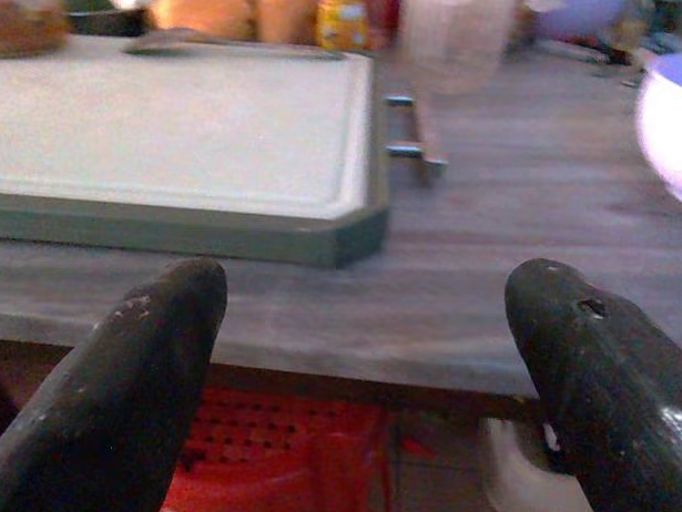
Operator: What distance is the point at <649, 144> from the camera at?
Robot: Roughly 23.4 cm from the viewpoint.
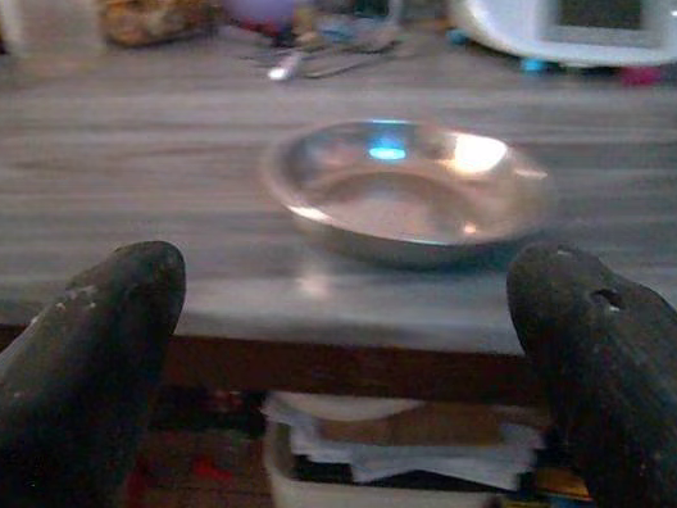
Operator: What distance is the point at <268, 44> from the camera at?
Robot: Roughly 55.6 cm from the viewpoint.
